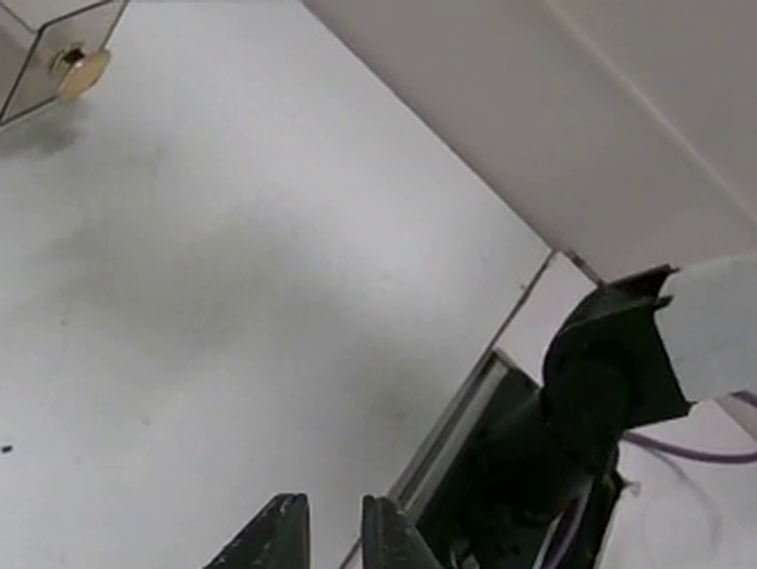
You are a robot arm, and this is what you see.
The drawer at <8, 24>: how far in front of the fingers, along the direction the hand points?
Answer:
37.3 cm.
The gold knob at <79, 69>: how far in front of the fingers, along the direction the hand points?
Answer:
35.3 cm.
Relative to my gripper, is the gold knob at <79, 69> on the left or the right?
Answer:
Left.
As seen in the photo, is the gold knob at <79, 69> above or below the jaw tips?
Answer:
Above.
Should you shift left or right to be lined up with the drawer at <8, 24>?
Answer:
Left.
